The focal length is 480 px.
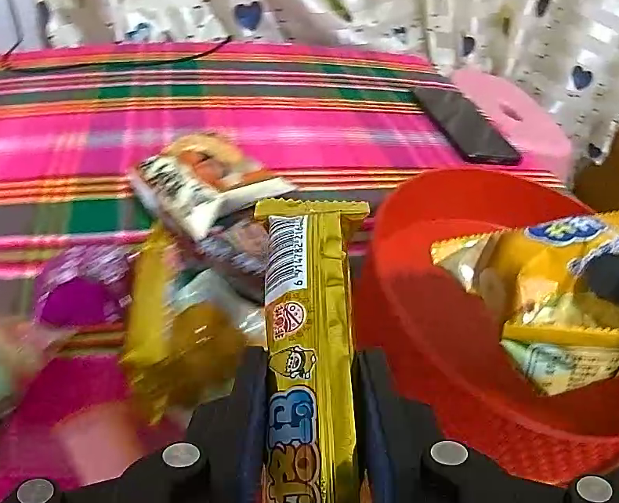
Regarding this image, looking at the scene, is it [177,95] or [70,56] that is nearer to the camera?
[177,95]

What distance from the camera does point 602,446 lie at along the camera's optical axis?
0.579 ft

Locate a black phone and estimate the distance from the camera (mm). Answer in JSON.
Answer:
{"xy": [469, 127], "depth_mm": 502}

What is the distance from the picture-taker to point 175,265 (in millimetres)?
247

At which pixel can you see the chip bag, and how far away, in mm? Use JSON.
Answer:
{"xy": [548, 293], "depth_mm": 174}

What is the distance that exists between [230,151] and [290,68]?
1.025ft

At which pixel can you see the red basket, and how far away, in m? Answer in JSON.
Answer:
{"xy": [469, 410], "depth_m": 0.191}

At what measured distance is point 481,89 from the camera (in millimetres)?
761

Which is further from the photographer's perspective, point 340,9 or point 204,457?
point 340,9

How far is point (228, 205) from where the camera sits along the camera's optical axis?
293 millimetres

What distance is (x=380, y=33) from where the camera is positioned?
2.401 ft

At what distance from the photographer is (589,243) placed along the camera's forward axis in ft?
0.575

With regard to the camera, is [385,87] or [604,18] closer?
[385,87]

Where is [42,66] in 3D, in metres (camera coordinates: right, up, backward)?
(-0.323, 0.222, -0.488)

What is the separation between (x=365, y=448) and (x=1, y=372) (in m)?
0.158

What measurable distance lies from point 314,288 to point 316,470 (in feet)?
0.154

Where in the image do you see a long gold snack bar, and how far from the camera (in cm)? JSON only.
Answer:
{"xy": [316, 342], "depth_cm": 11.4}

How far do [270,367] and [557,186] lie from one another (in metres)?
0.444

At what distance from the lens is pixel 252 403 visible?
9.8 centimetres

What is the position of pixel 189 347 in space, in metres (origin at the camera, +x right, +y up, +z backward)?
(-0.058, -0.047, -0.225)

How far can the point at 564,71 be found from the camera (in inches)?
32.63
